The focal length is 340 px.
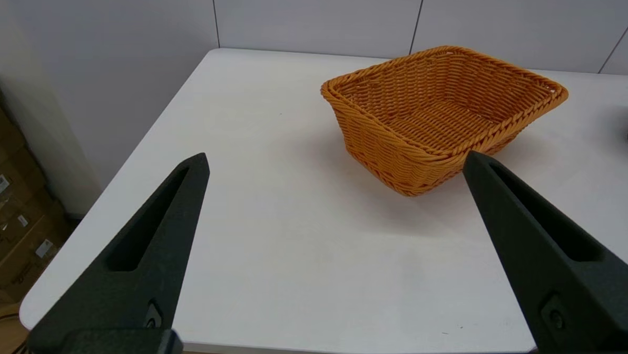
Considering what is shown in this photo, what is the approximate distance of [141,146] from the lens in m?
0.434

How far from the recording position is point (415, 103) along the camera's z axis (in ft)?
1.762

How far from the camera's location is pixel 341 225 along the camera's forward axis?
364 millimetres

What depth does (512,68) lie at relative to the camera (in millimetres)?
477

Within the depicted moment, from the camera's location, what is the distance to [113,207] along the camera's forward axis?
353 millimetres

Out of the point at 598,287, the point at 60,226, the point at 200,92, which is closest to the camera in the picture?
the point at 598,287

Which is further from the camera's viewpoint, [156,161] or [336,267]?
[156,161]

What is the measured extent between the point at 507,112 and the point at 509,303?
0.994 feet

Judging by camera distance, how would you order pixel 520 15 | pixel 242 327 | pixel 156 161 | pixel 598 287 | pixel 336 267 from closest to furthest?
pixel 598 287 < pixel 242 327 < pixel 336 267 < pixel 156 161 < pixel 520 15

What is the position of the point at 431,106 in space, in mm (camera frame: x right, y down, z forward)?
(192, -114, 552)

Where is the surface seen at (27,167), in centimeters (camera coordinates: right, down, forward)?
(-86.2, -2.9, 101.9)

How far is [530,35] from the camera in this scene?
66.8 cm

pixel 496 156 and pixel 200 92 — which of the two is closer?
pixel 496 156

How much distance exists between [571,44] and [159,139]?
0.791 m

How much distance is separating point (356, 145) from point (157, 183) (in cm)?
23.9

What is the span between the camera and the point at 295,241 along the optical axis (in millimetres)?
343

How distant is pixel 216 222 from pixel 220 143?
0.138 meters

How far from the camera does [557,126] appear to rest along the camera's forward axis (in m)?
0.540

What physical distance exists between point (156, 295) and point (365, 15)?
26.79 inches

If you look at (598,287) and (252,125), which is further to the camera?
(252,125)

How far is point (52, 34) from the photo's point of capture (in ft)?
2.294

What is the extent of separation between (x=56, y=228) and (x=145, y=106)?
2.309 feet

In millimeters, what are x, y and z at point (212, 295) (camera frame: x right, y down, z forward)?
(-88, 102, 293)
